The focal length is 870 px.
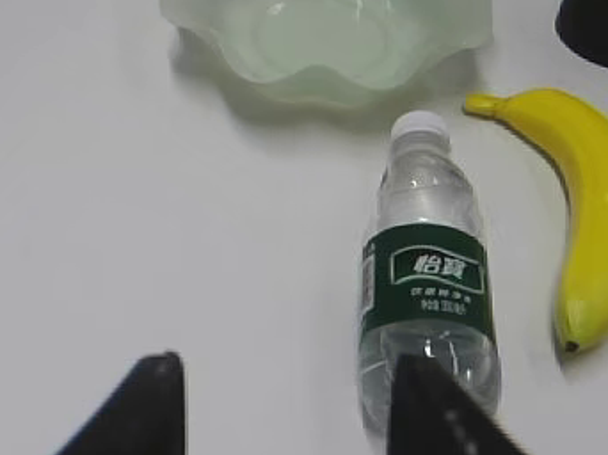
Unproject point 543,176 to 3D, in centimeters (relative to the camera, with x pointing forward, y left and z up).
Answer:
(50.2, -13.5, 2.9)

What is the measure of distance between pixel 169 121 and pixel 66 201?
82mm

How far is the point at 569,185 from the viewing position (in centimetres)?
47.7

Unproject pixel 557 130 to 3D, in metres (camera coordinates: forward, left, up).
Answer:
(0.495, -0.142, 0.055)

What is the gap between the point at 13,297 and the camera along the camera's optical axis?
41.6 centimetres

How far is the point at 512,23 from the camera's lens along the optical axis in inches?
23.56

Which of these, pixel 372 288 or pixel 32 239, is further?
pixel 32 239

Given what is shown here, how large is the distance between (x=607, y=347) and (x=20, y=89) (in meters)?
0.353

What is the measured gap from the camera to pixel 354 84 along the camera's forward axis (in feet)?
1.555

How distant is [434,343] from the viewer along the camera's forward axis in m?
0.365

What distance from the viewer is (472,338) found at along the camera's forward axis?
36.9cm

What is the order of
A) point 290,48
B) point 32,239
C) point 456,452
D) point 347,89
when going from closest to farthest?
point 456,452, point 32,239, point 347,89, point 290,48

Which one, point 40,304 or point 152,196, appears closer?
point 40,304

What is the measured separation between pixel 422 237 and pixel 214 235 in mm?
117

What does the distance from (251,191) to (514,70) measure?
20.4 centimetres

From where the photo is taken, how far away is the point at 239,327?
0.416 metres

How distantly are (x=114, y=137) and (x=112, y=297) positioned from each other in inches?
4.42

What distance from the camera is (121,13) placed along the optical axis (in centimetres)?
57.0

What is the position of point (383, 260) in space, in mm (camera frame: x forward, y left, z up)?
(388, -35, -14)

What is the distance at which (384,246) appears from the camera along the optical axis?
0.393m

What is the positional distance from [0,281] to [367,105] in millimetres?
234

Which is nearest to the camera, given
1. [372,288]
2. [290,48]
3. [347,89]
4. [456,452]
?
[456,452]

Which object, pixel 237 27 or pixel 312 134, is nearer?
pixel 312 134
